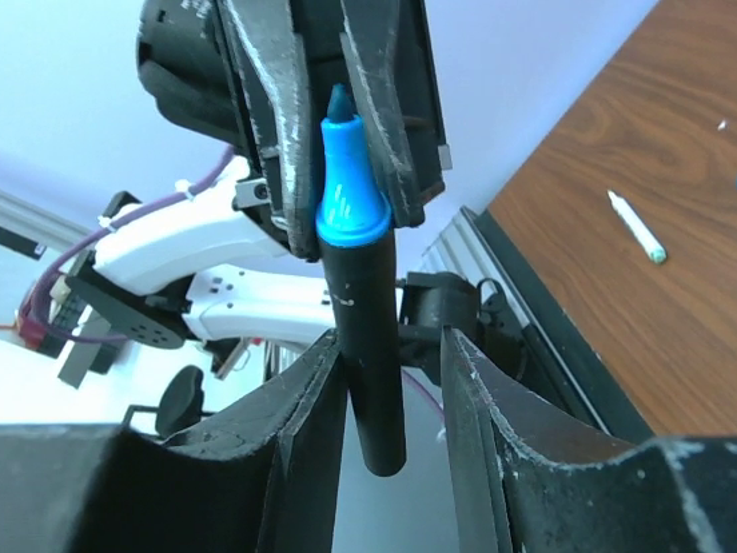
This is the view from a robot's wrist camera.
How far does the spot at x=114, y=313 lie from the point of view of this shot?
In this image, the depth of the spot at x=114, y=313 is roughly 46.2cm.
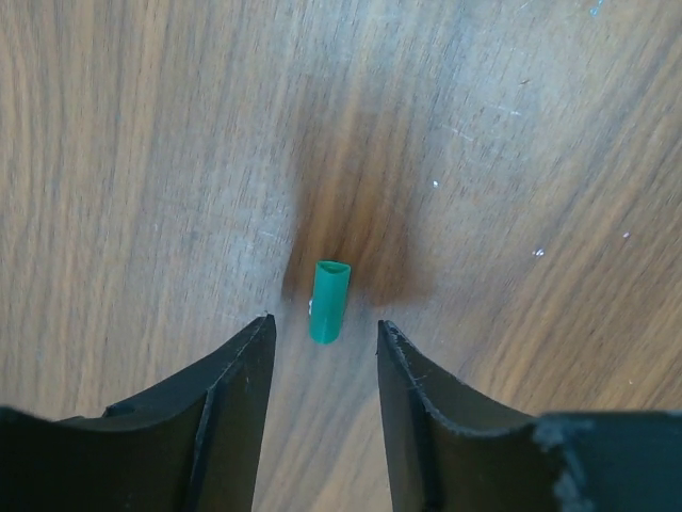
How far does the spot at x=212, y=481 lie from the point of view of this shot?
In this image, the depth of the spot at x=212, y=481 is roughly 7.5cm.
